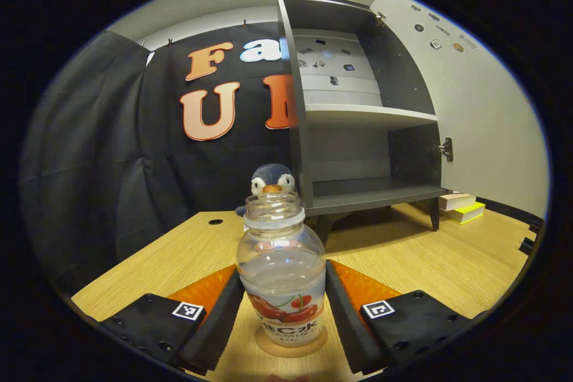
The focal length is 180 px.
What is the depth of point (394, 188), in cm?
38.7
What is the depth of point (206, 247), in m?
0.422
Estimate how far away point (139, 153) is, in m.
0.675
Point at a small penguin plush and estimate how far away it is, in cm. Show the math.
Position in the image: (272, 178)
Opposite edges: (251, 180), (292, 176)
Span in pixels = sqrt((292 - 251)**2 + (180 - 176)**2) = 41 px
Physical span ~ 9.0 cm
Depth = focal length * physical span / span in pixels = 180 * 9.0 / 41 = 39.5 cm
